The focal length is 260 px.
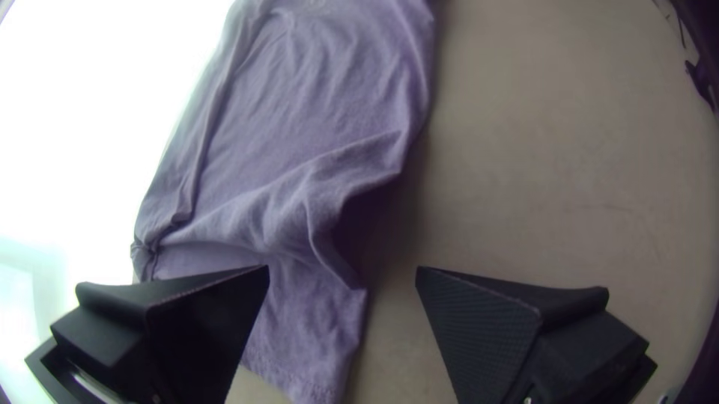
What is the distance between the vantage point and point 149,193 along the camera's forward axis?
0.34 meters

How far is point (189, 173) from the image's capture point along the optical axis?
0.27 meters

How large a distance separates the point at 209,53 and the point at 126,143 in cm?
25.9

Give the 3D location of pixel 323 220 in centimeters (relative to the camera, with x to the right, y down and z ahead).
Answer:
(-0.9, 0.7, 13.5)

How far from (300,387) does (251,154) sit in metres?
0.20

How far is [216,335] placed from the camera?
66 millimetres

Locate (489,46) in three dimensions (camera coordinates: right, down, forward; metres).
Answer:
(0.109, -0.118, 0.140)

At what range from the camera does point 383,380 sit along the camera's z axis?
0.12 metres

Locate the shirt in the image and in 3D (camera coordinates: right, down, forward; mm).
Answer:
(299, 329), at (-28, 82, 157)

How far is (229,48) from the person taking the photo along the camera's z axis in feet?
1.08

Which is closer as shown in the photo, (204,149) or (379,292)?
(379,292)

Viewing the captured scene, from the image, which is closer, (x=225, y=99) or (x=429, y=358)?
(x=429, y=358)

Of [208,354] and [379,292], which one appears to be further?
[379,292]

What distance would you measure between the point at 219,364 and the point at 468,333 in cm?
8.0

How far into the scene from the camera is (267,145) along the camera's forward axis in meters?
0.21

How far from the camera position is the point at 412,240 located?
139 mm

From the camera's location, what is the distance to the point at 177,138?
1.069ft

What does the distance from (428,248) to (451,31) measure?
0.17 meters
